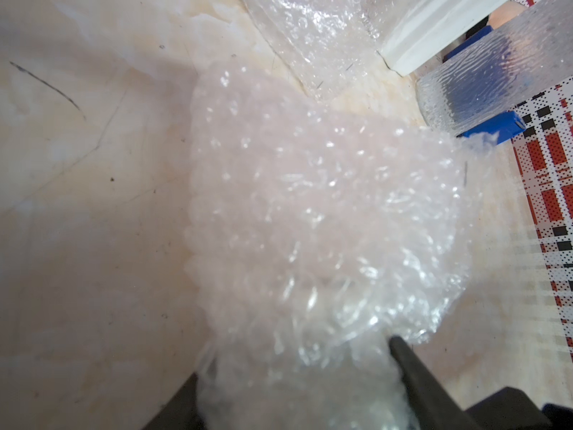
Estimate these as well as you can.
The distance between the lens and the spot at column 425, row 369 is 67mm.
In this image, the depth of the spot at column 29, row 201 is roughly 93mm.
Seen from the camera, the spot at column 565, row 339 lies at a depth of 465mm.
